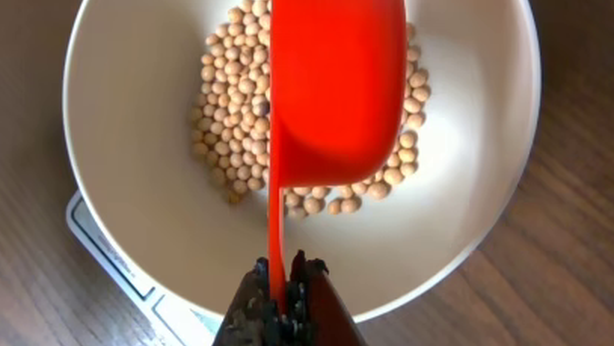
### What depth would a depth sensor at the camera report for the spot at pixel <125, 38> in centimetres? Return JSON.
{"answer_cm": 19.7}

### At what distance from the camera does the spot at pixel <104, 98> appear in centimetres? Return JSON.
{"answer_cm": 19.3}

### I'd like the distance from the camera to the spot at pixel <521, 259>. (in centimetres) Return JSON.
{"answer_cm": 24.7}

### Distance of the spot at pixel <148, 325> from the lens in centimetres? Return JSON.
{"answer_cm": 28.4}

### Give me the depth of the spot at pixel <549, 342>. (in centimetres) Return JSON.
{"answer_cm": 24.5}

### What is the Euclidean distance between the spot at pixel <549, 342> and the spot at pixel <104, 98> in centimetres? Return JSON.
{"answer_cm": 23.1}

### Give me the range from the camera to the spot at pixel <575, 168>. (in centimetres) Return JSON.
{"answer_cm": 24.3}

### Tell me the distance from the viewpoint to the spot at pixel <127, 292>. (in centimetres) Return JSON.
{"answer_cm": 27.2}

